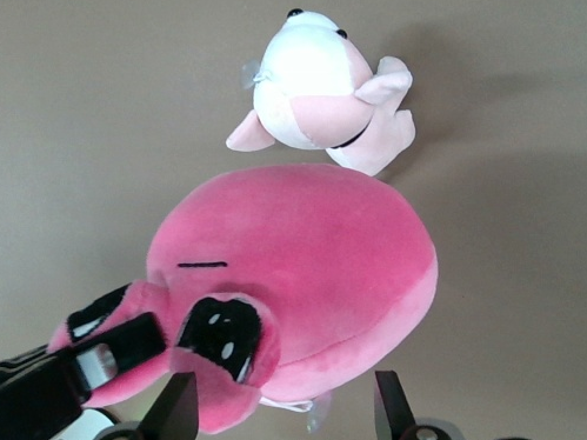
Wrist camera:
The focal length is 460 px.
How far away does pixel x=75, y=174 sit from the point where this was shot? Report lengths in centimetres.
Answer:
78.7 centimetres
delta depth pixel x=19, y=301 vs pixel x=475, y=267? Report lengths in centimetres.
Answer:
52.1 centimetres
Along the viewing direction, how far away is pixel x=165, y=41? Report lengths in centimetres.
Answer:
61.4 centimetres
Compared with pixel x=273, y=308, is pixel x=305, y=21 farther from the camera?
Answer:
yes
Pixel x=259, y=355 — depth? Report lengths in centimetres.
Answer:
18.6 centimetres
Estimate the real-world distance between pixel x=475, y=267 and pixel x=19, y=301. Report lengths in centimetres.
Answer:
95.9 centimetres
